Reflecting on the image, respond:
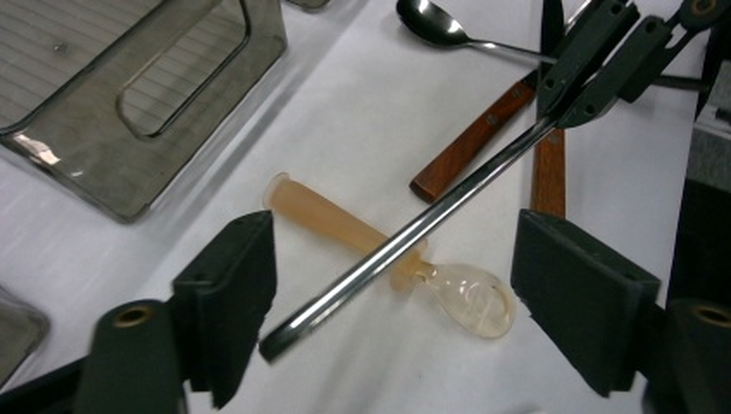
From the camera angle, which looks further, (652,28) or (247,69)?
(247,69)

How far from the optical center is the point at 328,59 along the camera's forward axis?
241 mm

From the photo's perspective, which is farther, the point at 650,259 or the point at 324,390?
the point at 650,259

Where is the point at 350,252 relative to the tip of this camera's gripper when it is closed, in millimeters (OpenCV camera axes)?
(-17, 15, 70)

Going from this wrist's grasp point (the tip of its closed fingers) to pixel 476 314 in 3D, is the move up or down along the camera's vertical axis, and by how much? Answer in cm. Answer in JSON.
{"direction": "down", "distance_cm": 4.1}

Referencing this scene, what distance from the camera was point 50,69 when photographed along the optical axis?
0.232 meters

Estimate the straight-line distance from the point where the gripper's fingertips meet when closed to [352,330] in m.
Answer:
0.073

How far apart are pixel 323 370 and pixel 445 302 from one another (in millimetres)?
60

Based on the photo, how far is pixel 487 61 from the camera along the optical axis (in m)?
0.240

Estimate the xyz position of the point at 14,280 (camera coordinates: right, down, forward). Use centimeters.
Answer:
(-16.6, 3.5, 17.6)

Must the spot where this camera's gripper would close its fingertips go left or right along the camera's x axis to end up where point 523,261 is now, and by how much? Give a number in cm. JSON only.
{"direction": "right", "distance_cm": 3.0}

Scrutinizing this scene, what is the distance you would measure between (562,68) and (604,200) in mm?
100

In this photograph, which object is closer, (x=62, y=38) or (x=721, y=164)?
(x=62, y=38)

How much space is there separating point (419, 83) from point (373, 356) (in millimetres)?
160

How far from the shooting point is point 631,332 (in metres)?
0.065

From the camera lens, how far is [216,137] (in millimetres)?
213

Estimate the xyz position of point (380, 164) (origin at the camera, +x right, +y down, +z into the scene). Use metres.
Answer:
(0.008, -0.023, 0.205)

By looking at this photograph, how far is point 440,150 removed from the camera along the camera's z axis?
21.0cm

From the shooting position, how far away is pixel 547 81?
132 millimetres

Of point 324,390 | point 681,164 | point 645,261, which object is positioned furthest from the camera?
point 681,164

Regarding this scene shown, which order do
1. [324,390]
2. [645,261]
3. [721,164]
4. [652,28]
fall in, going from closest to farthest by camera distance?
[652,28]
[324,390]
[645,261]
[721,164]

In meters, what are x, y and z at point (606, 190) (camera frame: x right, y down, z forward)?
(0.128, -0.009, 0.198)

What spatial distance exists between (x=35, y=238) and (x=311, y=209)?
14.0 centimetres

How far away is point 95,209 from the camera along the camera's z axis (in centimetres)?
19.3

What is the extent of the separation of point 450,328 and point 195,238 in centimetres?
13.0

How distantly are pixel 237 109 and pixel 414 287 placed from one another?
145 mm

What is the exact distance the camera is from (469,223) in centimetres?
19.0
